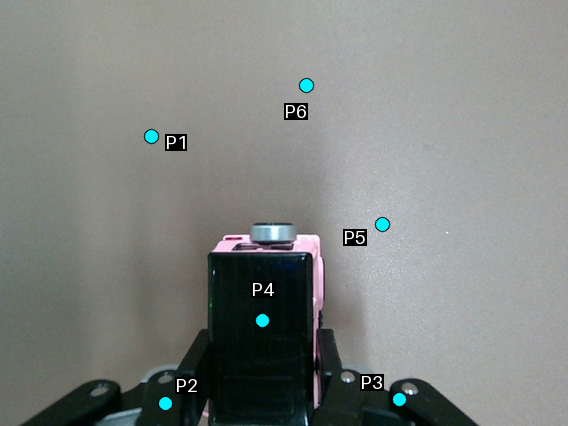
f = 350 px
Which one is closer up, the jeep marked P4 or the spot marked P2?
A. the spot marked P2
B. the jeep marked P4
A
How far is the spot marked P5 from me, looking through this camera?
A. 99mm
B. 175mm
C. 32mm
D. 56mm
B
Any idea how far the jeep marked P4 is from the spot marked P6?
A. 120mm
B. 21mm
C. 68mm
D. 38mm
A
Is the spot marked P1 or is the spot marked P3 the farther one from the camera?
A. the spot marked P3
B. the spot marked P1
B
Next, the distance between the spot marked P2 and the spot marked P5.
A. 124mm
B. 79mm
A
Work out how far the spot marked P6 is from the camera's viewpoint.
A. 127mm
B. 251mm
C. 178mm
C
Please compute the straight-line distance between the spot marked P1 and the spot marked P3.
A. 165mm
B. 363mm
A
